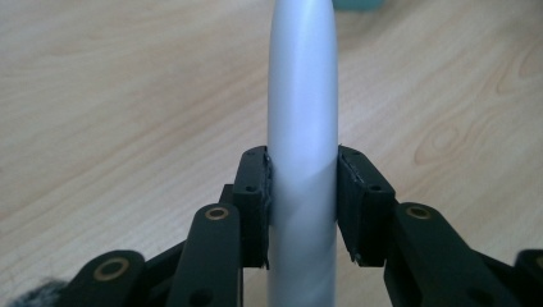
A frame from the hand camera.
How far from the camera would you say the pale handle @ (302, 128) is? In millimetres, please. Answer: 91 millimeters
